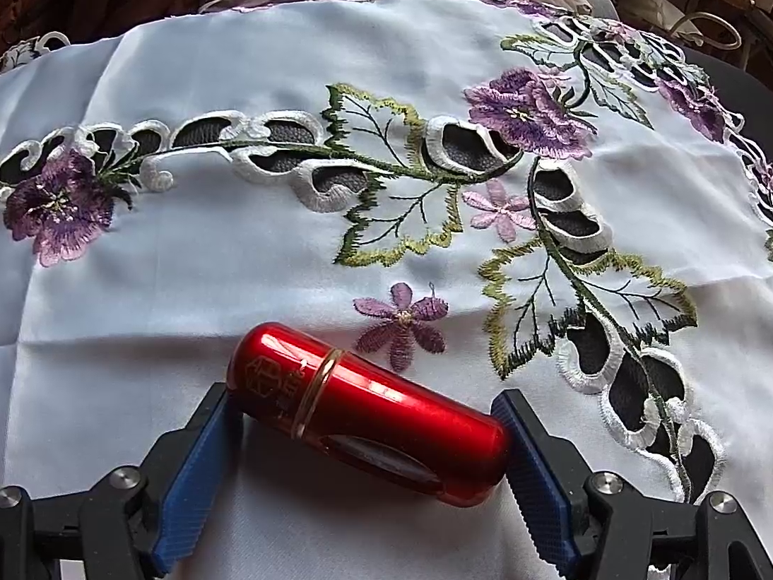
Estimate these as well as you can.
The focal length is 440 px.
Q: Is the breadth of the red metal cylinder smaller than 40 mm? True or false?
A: True.
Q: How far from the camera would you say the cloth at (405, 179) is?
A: Around 155 mm.
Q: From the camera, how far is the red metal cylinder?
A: Around 95 mm.
